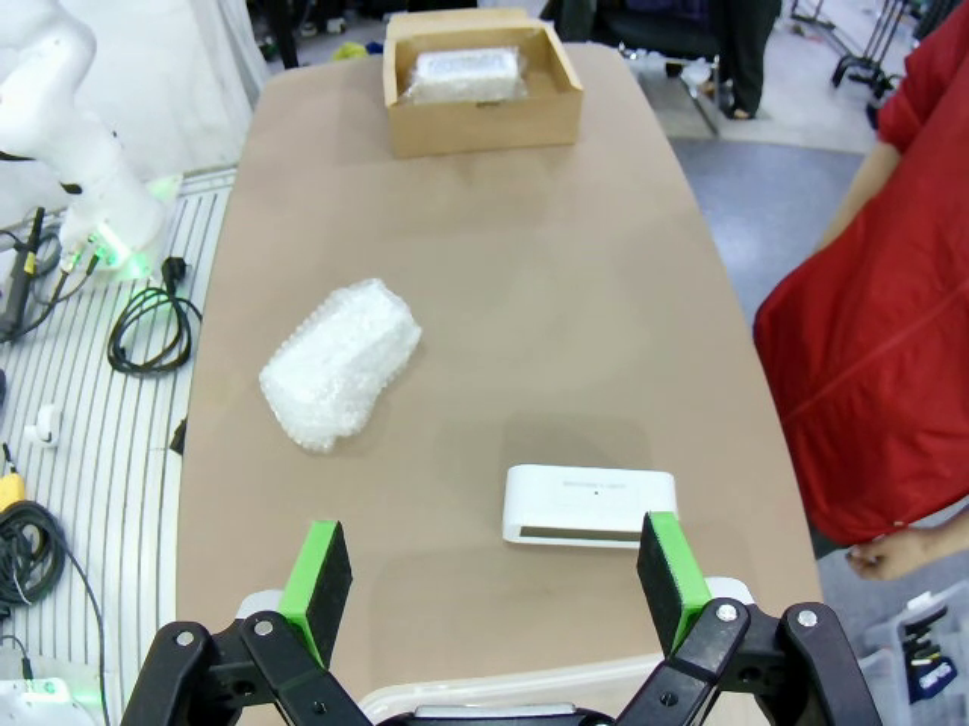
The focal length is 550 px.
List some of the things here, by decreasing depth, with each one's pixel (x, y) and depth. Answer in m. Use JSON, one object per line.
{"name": "black chair", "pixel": [683, 31], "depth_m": 1.929}
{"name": "bubble wrap package", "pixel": [471, 74], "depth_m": 0.677}
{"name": "cardboard box", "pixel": [550, 114], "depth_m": 0.636}
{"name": "bubble wrap package", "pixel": [323, 384], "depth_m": 0.440}
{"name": "white rectangular device", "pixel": [560, 505], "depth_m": 0.401}
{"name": "clear plastic bin", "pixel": [607, 687], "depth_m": 0.386}

